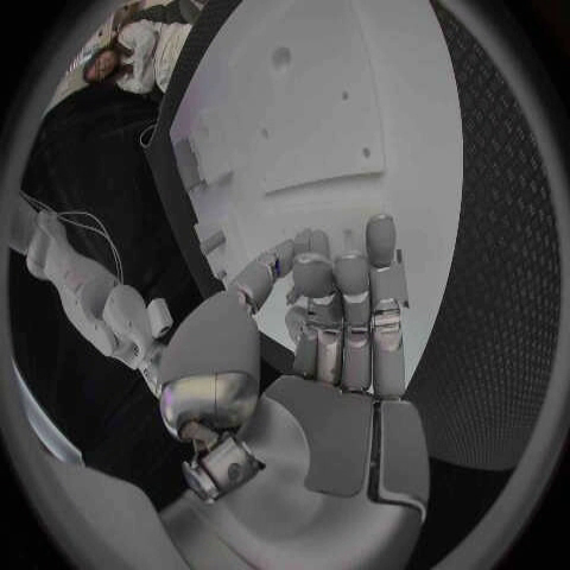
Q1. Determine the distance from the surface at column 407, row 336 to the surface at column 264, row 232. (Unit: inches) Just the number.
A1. 7

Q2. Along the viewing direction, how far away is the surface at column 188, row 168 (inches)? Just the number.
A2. 7

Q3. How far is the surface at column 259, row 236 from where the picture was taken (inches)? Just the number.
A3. 7

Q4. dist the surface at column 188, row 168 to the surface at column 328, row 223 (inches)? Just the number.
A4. 8

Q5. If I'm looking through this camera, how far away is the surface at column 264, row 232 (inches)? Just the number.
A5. 7

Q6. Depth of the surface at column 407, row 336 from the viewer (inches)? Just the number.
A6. 5

